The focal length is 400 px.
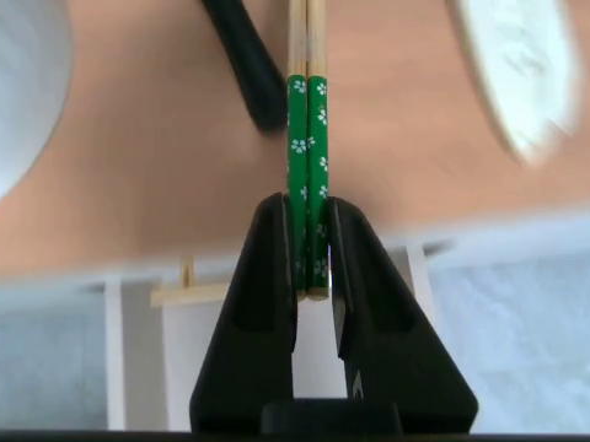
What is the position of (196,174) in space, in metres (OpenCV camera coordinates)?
(-0.045, -0.021, 0.181)

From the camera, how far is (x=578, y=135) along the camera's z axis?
0.18 metres

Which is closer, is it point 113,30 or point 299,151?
point 299,151

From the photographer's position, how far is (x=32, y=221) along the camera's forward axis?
0.583ft

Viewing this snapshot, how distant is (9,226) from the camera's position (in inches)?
6.98

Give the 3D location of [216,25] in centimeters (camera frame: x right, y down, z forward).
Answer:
(-3.8, -9.4, 19.1)

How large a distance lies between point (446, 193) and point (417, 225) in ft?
0.06

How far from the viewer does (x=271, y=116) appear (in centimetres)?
18.1

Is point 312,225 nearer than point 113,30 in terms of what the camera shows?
Yes

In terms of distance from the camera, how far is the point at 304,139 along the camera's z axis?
0.452 feet

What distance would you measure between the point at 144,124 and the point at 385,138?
0.11 m

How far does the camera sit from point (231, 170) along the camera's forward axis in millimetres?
181

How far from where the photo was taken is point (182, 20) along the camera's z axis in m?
0.20

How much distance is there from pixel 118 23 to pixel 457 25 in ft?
0.54

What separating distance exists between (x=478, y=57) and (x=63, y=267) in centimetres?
21.1

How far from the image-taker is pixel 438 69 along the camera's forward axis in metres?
0.19

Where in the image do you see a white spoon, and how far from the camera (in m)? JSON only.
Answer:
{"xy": [515, 55], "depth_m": 0.189}
